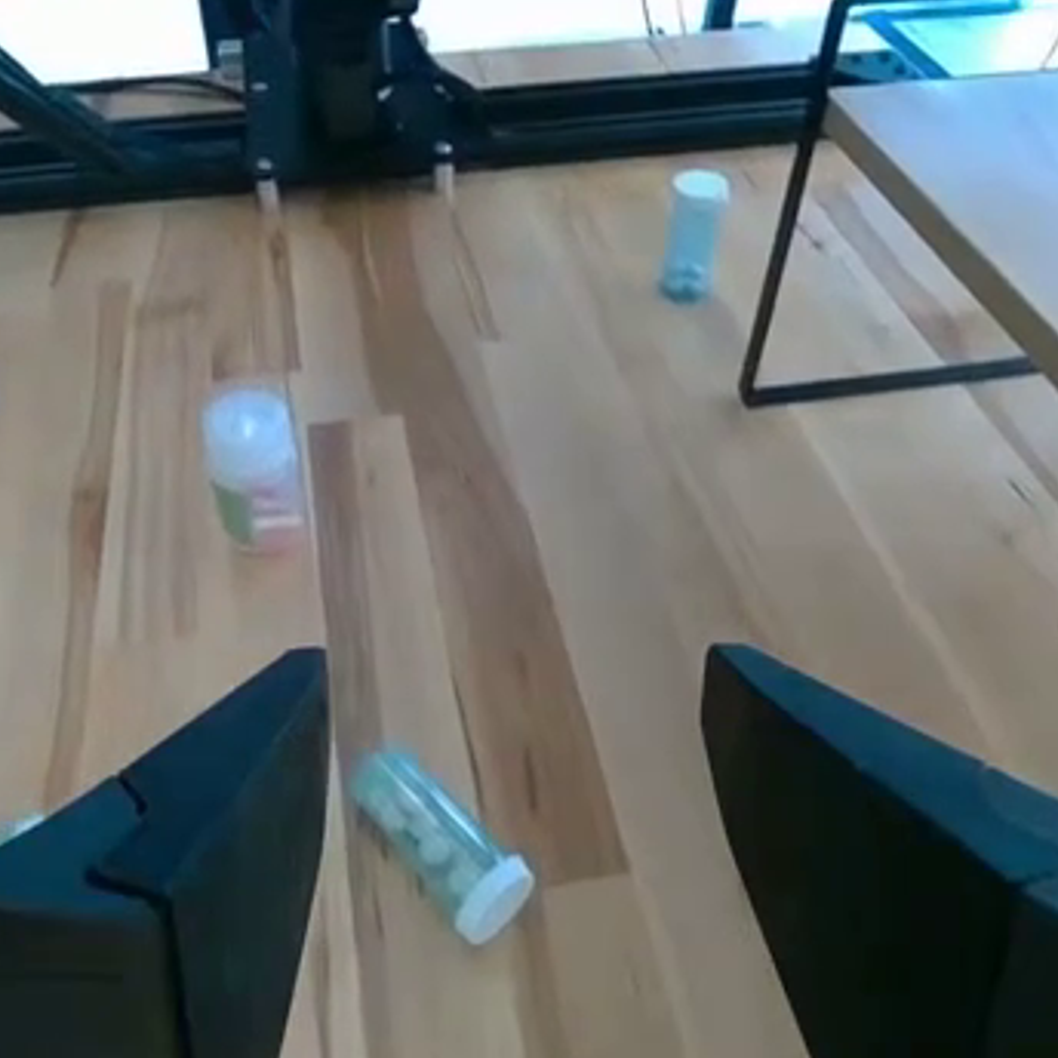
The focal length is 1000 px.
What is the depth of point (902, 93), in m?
0.36
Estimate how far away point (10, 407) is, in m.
0.47
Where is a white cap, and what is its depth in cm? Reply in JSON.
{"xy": [502, 887], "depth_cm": 28.9}
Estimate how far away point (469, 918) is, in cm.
28.9
